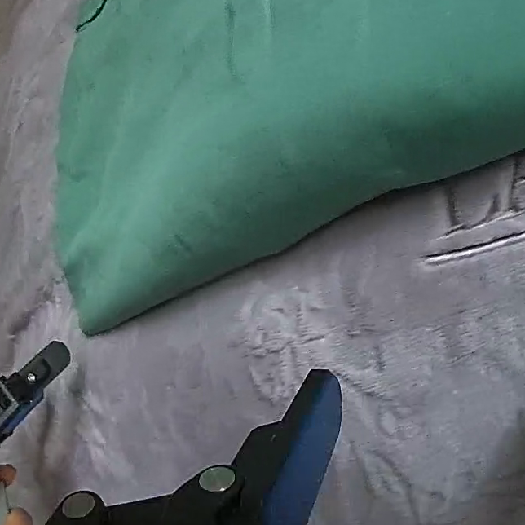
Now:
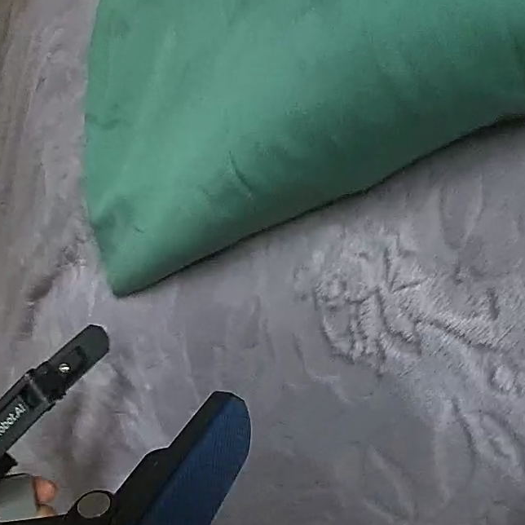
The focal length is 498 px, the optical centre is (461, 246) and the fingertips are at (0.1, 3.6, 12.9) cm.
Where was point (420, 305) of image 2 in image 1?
[323, 356]
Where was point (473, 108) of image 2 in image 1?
[357, 186]
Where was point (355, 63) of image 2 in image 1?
[260, 144]
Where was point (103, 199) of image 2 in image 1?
[72, 245]
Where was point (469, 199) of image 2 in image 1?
[364, 263]
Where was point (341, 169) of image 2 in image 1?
[257, 236]
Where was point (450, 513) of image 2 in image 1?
out of view
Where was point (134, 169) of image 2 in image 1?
[97, 220]
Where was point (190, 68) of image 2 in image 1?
[143, 132]
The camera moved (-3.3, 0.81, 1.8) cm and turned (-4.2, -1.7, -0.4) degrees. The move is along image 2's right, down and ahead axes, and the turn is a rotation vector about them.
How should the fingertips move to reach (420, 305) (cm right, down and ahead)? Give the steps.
Match in image 1: (323, 356)
Lens distortion: small
Corrected for the turn = (323, 356) rotated by (4.2, 1.7, 0.4) degrees = (340, 317)
Shift in x = 340 - 420 = -80 px
Pixels from centre = 340 - 461 = -121 px
Depth = (focal length * move right - pixels from centre * move ahead) / shift = (498 * (-3.3) - (-121) * 1.8) / (-80) = (-1643.4 - (-217.8)) / (-80) = -1425.6 / (-80) = 17.8 cm
Right of the camera = (x - centre x) * depth / focal length = (420 - 461) * 17.8 / 498 = -1.5 cm
Down from the camera = (y - centre y) * depth / focal length = (305 - 246) * 17.8 / 498 = 2.1 cm
From the fingertips = (right, down, depth) - fingertips = (-1.5, 2.1, 17.8) - (0.1, 3.6, 12.9) = (-1.6, -1.5, 4.9) cm
Would the fingertips close on that exact spot? no
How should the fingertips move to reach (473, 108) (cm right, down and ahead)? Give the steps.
Match in image 1: (357, 186)
Lens distortion: small
Corrected for the turn = (357, 186) rotated by (4.2, 1.7, 0.4) degrees = (372, 148)
Shift in x = 372 - 473 = -101 px
Pixels from centre = 372 - 461 = -89 px
Depth = (focal length * move right - pixels from centre * move ahead) / shift = (498 * (-3.3) - (-89) * 1.8) / (-101) = (-1643.4 - (-160.2)) / (-101) = -1483.2 / (-101) = 14.7 cm
Right of the camera = (x - centre x) * depth / focal length = (473 - 461) * 14.7 / 498 = 0.4 cm
Down from the camera = (y - centre y) * depth / focal length = (108 - 246) * 14.7 / 498 = -4.1 cm
From the fingertips = (right, down, depth) - fingertips = (0.4, -4.1, 14.7) - (0.1, 3.6, 12.9) = (0.3, -7.7, 1.8) cm
Would the fingertips close on that exact spot? no
